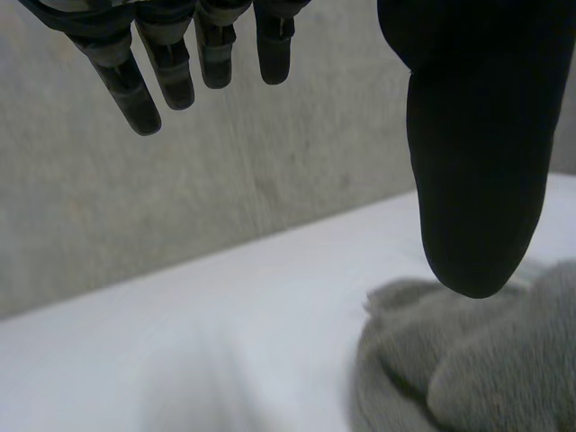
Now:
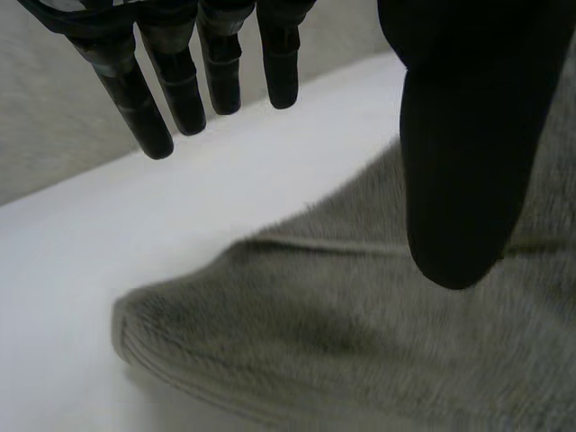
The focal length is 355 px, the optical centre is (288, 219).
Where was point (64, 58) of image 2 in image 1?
[219, 152]
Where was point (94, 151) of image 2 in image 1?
[224, 224]
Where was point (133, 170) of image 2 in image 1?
[253, 250]
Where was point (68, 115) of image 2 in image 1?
[212, 195]
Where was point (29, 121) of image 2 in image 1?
[184, 198]
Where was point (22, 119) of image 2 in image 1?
[180, 196]
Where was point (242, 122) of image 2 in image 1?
[350, 217]
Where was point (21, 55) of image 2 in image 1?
[191, 150]
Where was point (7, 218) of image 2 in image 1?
[156, 275]
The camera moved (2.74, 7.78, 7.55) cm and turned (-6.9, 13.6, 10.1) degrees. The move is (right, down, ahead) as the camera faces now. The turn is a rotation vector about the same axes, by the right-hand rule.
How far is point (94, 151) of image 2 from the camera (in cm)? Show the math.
Same point in image 1: (224, 224)
Lens distortion: small
Without the rotation = (224, 224) rotated by (6.9, -13.6, -10.1) degrees = (129, 200)
Disparity in y = 200 - 151 = 49 px
Pixels from centre = 200 - 219 = -19 px
Depth = (focal length * move down - pixels from centre * move ahead) / disparity = (355 * 7.78 - (-19) * 7.55) / 49 = (2761.9 - (-143.45)) / 49 = 2905.35 / 49 = 59.3 cm
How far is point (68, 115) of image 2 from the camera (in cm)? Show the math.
Same point in image 1: (212, 195)
Lens distortion: small
Without the rotation = (212, 195) rotated by (6.9, -13.6, -10.1) degrees = (108, 171)
Disparity in y = 171 - 115 = 56 px
Pixels from centre = 171 - 219 = -48 px
Depth = (focal length * move down - pixels from centre * move ahead) / disparity = (355 * 7.78 - (-48) * 7.55) / 56 = (2761.9 - (-362.4)) / 56 = 3124.3 / 56 = 55.8 cm
